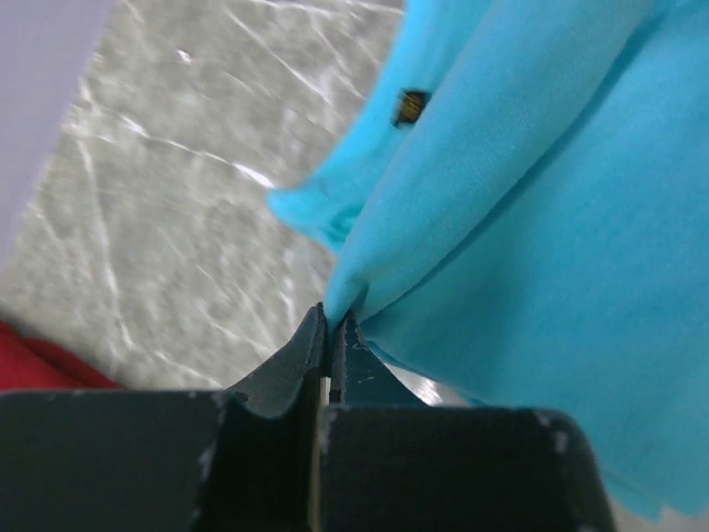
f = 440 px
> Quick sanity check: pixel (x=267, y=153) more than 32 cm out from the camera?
No
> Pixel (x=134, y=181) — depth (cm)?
29.5
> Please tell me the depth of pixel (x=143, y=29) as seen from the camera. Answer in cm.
29.6
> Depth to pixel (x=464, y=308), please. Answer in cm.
17.1
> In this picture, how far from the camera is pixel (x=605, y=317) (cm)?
16.0
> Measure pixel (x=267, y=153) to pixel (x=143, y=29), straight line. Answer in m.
0.145
